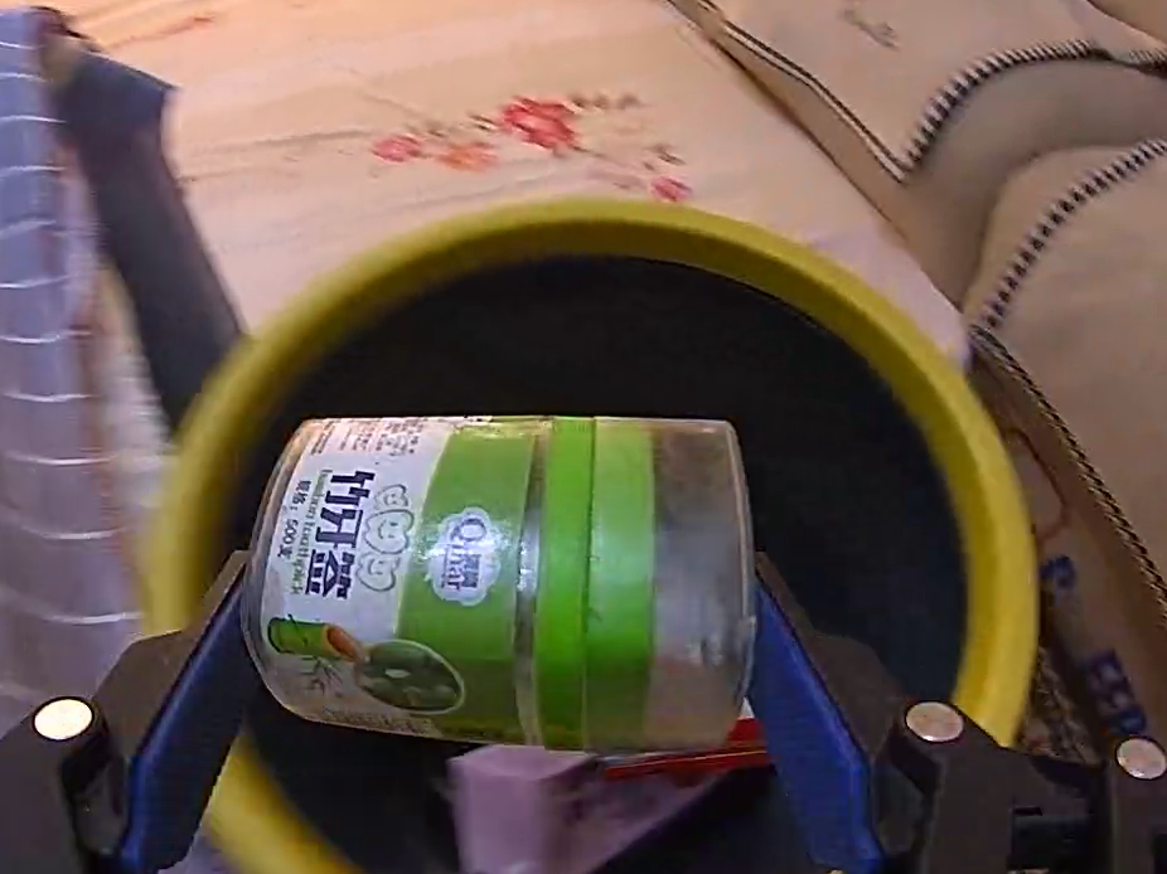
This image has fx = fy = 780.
Q: If the purple packet at x=543, y=820 and the green-labelled jar swapped places, would the purple packet at x=543, y=820 end up closer to the camera than it is now?
A: Yes.
Q: Using a heat-style depth colormap where near is light and far is dark, would the purple packet at x=543, y=820 or the green-labelled jar be the lighter patch? Answer the purple packet at x=543, y=820 or the green-labelled jar.
A: The green-labelled jar.
